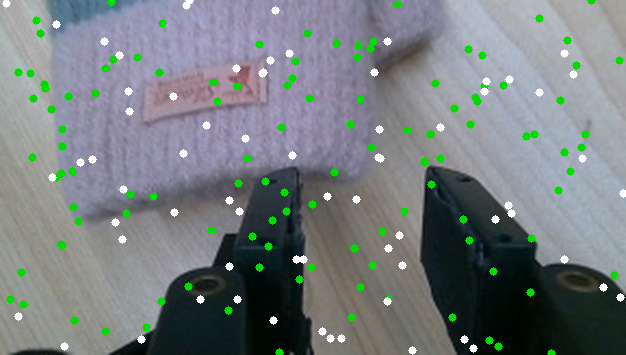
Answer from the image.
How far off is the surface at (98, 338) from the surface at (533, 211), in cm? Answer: 13.9 cm
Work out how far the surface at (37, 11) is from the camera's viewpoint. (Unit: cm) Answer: 15.5 cm
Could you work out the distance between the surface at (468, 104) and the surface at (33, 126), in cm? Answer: 13.8 cm
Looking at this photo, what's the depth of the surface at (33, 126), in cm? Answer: 15.2 cm
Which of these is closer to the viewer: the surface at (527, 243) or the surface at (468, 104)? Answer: The surface at (527, 243)
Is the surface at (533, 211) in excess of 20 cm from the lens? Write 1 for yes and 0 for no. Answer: 0
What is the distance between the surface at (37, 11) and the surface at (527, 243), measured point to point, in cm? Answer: 16.2 cm
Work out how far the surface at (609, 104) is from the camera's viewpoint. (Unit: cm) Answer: 14.3 cm
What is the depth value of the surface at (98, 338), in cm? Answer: 14.6 cm
